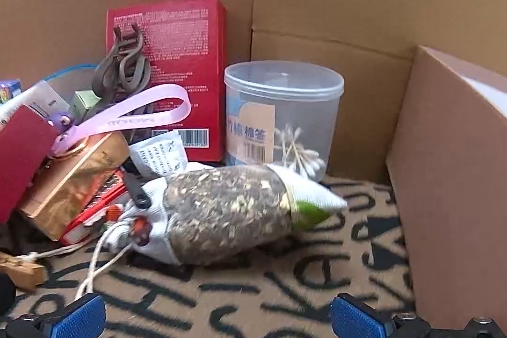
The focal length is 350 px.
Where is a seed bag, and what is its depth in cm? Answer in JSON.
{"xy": [206, 216], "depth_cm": 18.5}
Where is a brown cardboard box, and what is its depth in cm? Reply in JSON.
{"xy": [487, 159], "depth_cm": 12.2}
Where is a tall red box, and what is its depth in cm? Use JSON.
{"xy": [185, 32], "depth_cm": 25.2}
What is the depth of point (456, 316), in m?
0.125
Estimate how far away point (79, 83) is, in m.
0.332
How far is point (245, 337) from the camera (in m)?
0.164
